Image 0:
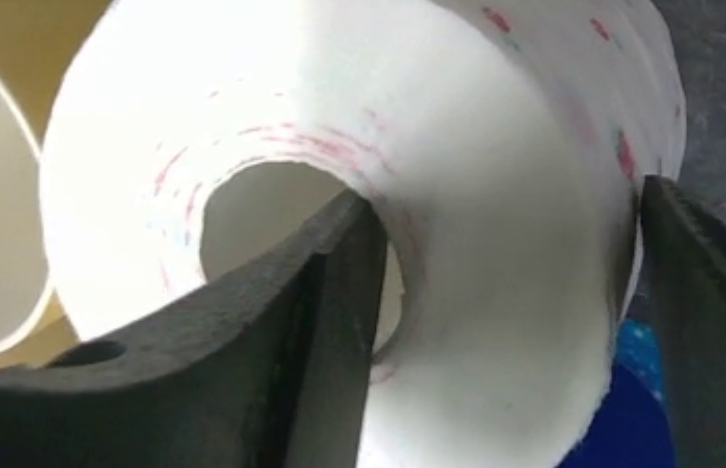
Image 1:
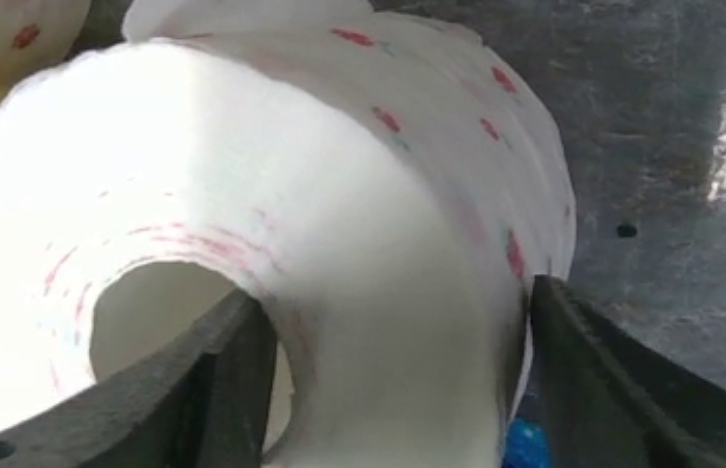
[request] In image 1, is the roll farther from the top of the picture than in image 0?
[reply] yes
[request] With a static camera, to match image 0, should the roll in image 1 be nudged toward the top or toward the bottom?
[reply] toward the top
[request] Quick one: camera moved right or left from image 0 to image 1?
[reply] right
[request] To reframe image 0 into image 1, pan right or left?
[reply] right
